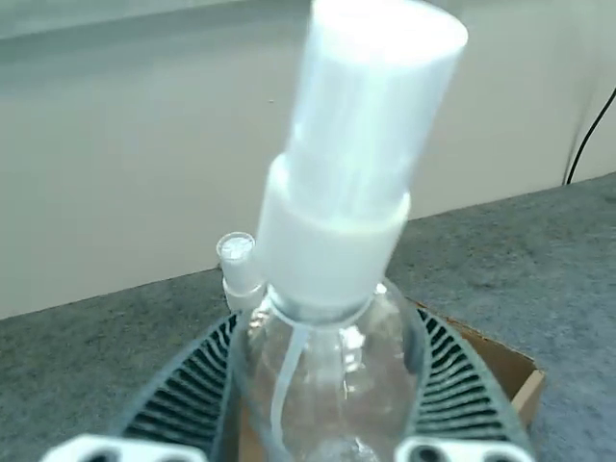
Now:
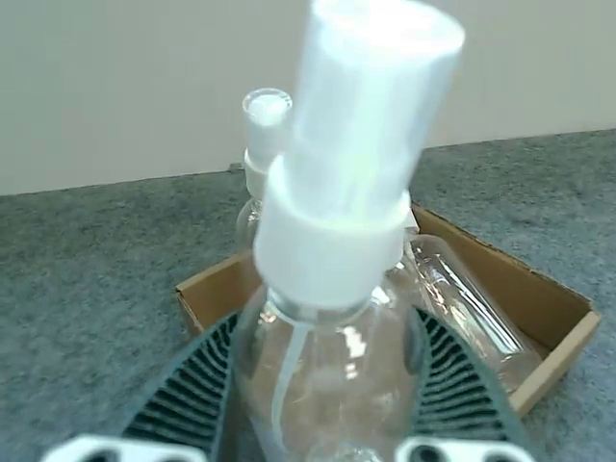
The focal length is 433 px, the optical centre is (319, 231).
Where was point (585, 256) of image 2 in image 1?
[540, 312]
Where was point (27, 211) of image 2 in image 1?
[35, 329]
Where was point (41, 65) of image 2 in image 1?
[44, 200]
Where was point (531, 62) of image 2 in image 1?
[470, 142]
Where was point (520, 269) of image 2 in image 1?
[474, 337]
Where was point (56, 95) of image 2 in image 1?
[58, 224]
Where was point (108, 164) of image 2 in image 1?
[107, 276]
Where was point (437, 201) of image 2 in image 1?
[407, 276]
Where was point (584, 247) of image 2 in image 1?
[539, 304]
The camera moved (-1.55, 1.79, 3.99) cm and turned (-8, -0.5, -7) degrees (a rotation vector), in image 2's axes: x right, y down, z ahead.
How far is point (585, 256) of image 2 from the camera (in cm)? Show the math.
Match in image 1: (540, 312)
Lens distortion: small
With the camera's turn undone = (540, 312) rotated by (8, 0.5, 7) degrees = (533, 277)
Parallax in x = 533 − 585 = -52 px
Pixels from centre = 533 − 319 = 214 px
Depth = (focal length × move right − pixels from centre × move ahead) / parallax = (433 × (-1.55) − 214 × 3.99) / (-52) = (-671.15 − 853.86) / (-52) = -1525.01 / (-52) = 29.3 cm
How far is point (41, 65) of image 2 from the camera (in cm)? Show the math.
Match in image 1: (44, 200)
Lens distortion: small
With the camera's turn undone = (44, 200) rotated by (8, 0.5, 7) degrees = (52, 105)
Parallax in y = 105 − 65 = 40 px
Pixels from centre = 105 − 231 = -126 px
Depth = (focal length × move down − pixels from centre × move ahead) / parallax = (433 × 1.79 − (-126) × 3.99) / 40 = (775.07 − (-502.74)) / 40 = 1277.81 / 40 = 31.9 cm
